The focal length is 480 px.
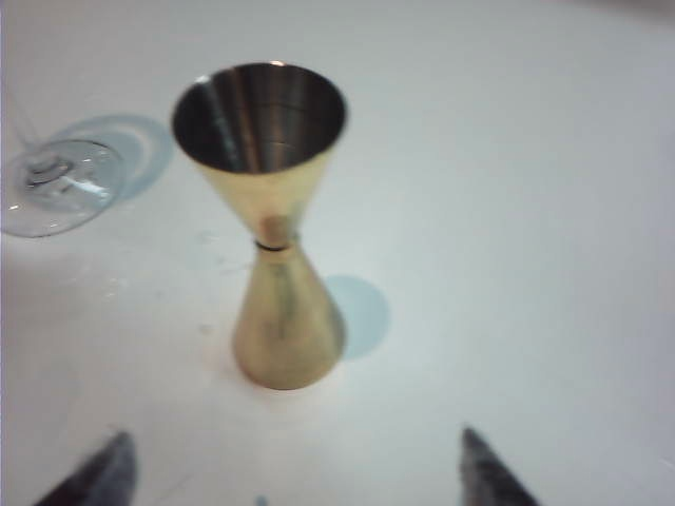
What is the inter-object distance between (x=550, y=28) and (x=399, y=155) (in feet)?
0.643

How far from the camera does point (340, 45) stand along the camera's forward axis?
1.198 feet

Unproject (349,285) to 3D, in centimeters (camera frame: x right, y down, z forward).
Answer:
(0.3, 1.7, 23.8)

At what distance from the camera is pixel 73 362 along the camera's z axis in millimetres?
211

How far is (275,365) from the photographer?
19.6 centimetres

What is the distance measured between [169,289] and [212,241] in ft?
0.110

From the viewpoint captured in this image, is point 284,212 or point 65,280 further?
point 65,280

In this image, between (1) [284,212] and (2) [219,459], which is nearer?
(1) [284,212]

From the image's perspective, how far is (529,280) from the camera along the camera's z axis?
240 millimetres

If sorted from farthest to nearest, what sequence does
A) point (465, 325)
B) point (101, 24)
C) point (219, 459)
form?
point (101, 24) → point (465, 325) → point (219, 459)

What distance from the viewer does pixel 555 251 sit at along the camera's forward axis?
0.252 meters

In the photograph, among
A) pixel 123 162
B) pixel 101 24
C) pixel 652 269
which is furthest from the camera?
pixel 101 24

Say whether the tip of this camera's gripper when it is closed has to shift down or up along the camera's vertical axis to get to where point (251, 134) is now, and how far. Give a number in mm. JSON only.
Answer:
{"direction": "up", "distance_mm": 72}

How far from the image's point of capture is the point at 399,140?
30.2 centimetres

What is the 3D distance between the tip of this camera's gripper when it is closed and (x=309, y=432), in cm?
10.6

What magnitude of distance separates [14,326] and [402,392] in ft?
0.588

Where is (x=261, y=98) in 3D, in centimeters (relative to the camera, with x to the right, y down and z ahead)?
(-2.4, -4.5, 14.0)

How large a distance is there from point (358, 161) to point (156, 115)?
0.137m

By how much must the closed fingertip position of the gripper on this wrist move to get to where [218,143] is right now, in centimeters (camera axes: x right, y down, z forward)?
(-2.7, -6.8, 4.3)

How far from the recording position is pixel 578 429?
0.197m

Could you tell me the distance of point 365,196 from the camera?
274 mm

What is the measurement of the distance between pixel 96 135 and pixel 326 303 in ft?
0.663

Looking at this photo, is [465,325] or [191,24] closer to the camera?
[465,325]

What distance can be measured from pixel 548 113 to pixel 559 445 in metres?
0.217

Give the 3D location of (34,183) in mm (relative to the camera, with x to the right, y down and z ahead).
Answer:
(-172, -38, 268)

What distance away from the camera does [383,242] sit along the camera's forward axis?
0.832 ft

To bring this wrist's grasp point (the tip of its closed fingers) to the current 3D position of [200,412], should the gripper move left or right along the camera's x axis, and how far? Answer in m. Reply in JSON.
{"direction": "left", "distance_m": 0.050}
